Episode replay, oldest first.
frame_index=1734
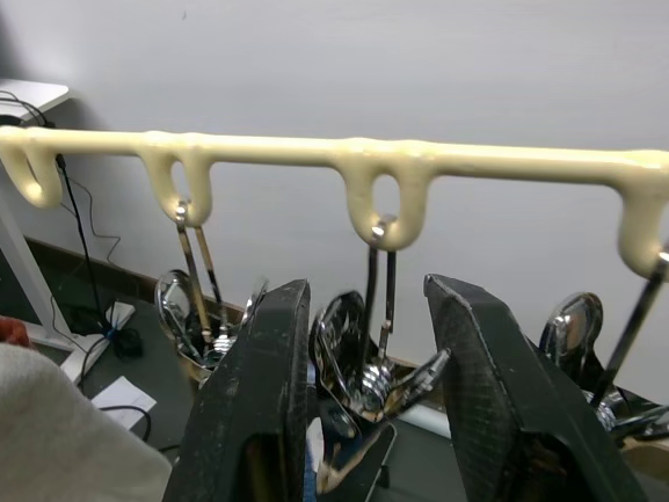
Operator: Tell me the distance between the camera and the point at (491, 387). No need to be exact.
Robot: The point at (491, 387) lies at roughly 7 cm from the camera.
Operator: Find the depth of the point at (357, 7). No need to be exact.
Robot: The camera sees the point at (357, 7) at a depth of 64 cm.
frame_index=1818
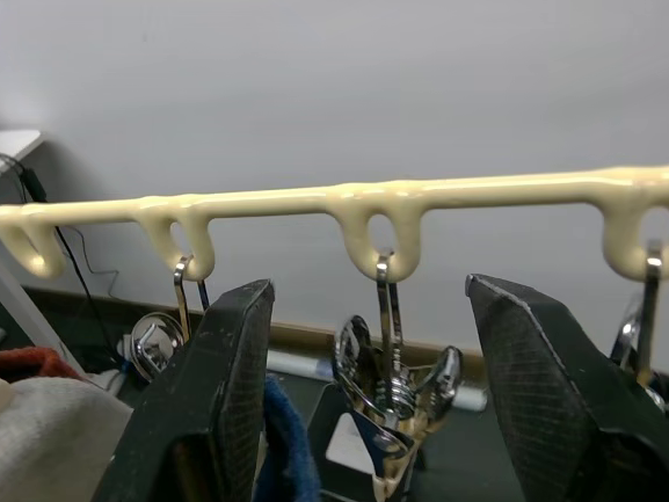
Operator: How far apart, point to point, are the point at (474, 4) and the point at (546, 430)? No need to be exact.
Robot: The point at (546, 430) lies at a distance from the point at (474, 4) of about 64 cm.
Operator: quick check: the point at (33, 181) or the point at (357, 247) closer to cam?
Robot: In the depth comparison of the point at (33, 181) and the point at (357, 247), the closer one is the point at (357, 247).
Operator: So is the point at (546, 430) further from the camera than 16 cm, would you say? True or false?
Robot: False.
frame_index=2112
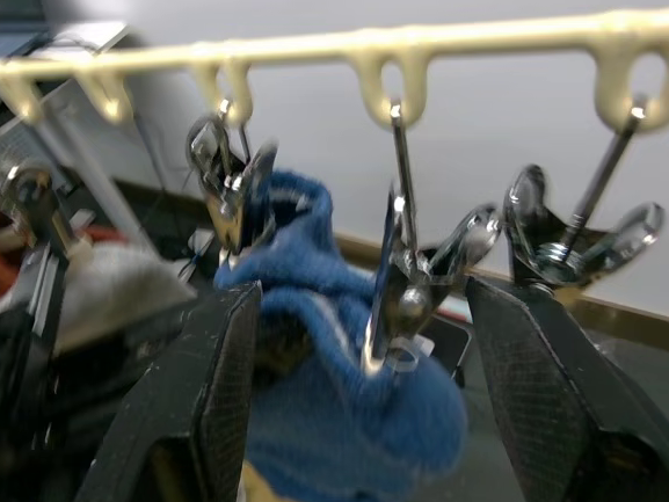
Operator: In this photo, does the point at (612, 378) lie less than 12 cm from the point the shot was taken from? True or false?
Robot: True.
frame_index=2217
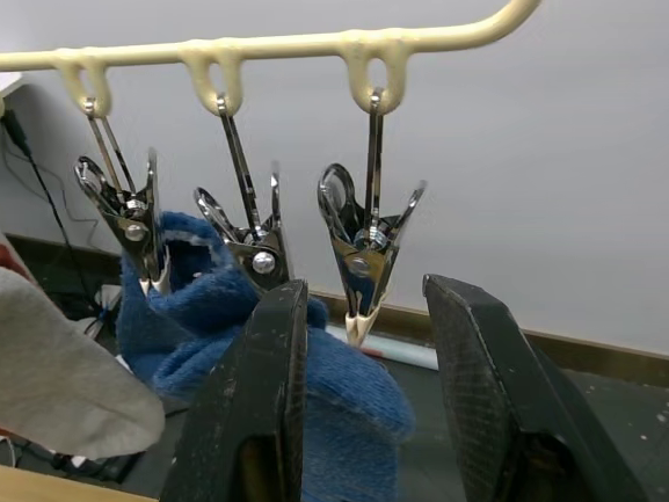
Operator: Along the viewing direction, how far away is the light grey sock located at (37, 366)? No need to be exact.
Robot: From the lens, the light grey sock located at (37, 366) is about 22 cm away.
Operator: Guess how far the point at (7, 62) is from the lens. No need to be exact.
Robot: The distance between the lens and the point at (7, 62) is 13 cm.
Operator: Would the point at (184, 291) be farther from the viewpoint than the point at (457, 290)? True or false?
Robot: True.
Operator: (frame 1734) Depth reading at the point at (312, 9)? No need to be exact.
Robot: The point at (312, 9) sits 66 cm from the camera.
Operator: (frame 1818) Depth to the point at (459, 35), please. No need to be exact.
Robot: The range from the camera to the point at (459, 35) is 61 cm.
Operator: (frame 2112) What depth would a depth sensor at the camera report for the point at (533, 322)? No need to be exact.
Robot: From the lens, the point at (533, 322) is about 8 cm away.
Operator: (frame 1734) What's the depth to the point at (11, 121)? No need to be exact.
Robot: The scene depth at the point at (11, 121) is 78 cm.
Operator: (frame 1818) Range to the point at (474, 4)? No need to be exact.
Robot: The depth of the point at (474, 4) is 59 cm.
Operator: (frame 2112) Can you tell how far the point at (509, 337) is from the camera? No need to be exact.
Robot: Along the camera's viewing axis, the point at (509, 337) is 8 cm out.
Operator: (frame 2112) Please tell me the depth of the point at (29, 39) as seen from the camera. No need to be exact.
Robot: Relative to the camera, the point at (29, 39) sits at a depth of 87 cm.
